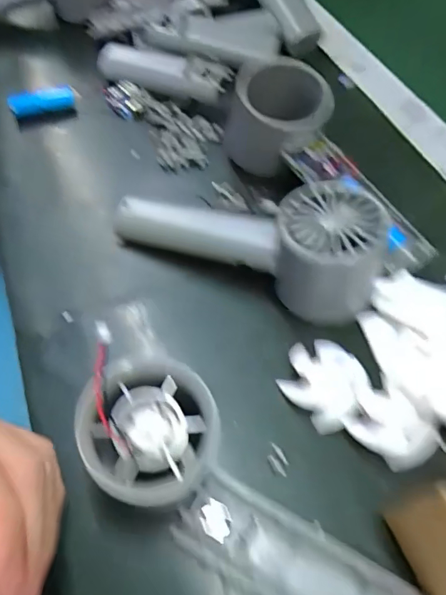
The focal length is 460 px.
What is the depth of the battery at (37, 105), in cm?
37.0
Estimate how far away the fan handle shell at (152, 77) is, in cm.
37.6
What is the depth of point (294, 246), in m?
0.244
